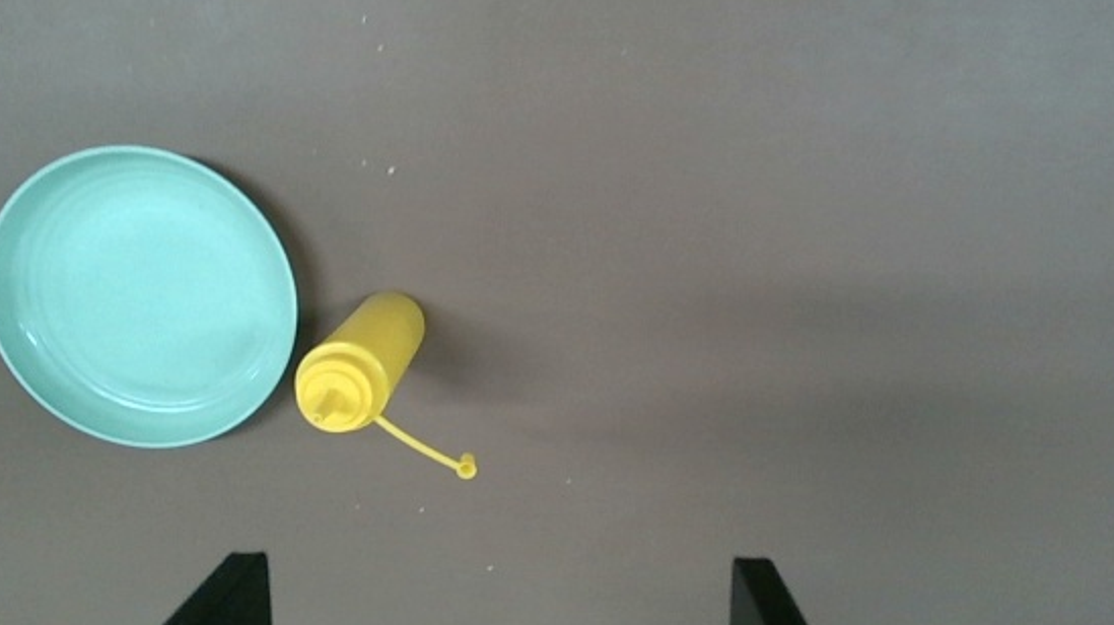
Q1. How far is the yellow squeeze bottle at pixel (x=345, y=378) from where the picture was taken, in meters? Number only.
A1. 0.383

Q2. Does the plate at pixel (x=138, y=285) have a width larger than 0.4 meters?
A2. No

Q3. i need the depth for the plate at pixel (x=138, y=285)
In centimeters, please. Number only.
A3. 51.9

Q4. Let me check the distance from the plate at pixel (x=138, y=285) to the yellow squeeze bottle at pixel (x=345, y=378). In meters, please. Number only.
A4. 0.227

